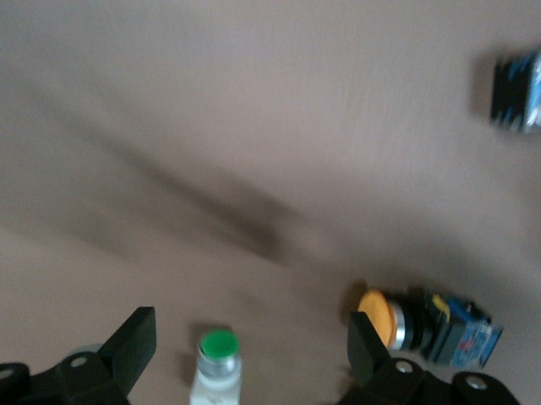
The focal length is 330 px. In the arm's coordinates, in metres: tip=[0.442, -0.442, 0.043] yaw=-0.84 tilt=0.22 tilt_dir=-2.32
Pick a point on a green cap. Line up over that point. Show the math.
Green cap: pixel (221, 342)
Where the gripper would land: (255, 277)
Error right in the image: about -0.023 m
Error up in the image: about -0.040 m
Image right, in the arm's axes = (cos(yaw), sin(yaw)) = (cos(-0.84), sin(-0.84)) = (0.667, -0.745)
Image up, in the arm's axes = (-sin(yaw), cos(yaw)) = (0.745, 0.667)
Move = error right * image right + error up * image up = -0.023 * (0.667, -0.745) + (-0.040) * (0.745, 0.667) = (-0.045, -0.010) m
Target = tip + move = (0.442, -0.442) + (-0.045, -0.010) = (0.397, -0.452) m
Length of the move = sqrt((-0.045)^2 + (-0.010)^2) = 0.046 m
Lined up before the move (within 0.02 m)? 0.046 >= 0.02, so no
